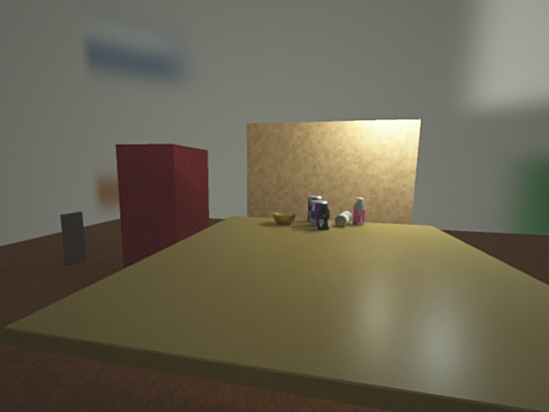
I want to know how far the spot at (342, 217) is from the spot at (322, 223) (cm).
11.9
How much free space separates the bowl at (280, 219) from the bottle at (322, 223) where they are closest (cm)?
10.9
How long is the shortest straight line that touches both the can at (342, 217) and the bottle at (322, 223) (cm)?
5.9
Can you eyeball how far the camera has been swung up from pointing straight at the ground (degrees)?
82
